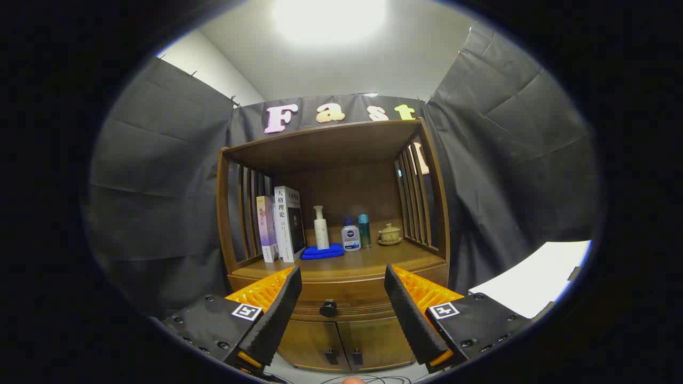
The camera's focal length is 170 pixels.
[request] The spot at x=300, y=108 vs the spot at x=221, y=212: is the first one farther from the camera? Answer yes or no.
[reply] yes
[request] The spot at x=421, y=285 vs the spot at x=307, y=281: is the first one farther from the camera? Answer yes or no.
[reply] no
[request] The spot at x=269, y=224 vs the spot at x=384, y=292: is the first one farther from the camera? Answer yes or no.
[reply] yes
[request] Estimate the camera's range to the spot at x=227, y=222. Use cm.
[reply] 38.4 cm
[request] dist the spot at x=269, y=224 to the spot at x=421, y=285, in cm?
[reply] 49.6 cm
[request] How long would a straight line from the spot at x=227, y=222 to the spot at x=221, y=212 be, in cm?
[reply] 3.6 cm
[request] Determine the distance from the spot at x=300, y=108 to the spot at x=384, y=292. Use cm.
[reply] 154.7 cm
